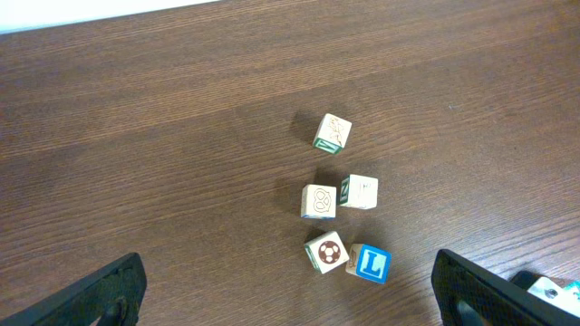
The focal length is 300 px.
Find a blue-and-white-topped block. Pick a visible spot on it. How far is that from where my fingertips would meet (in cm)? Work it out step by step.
Where the fingertips would meet: pixel (288, 268), depth ~ 9.5 cm
Blue-and-white-topped block: pixel (369, 262), depth ~ 28.2 cm
Ahead = object depth - fingertip depth = 28.2 - 9.5 = 18.7 cm
Right of the fingertips ~ 7.6 cm
Down from the fingertips ~ 6.1 cm
Total distance = sqrt(ahead**2 + right**2 + down**2) = sqrt(18.7**2 + 7.6**2 + 6.1**2) = 21.1 cm
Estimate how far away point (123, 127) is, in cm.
31.5
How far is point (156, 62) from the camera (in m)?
0.339
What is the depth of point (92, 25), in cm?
34.0
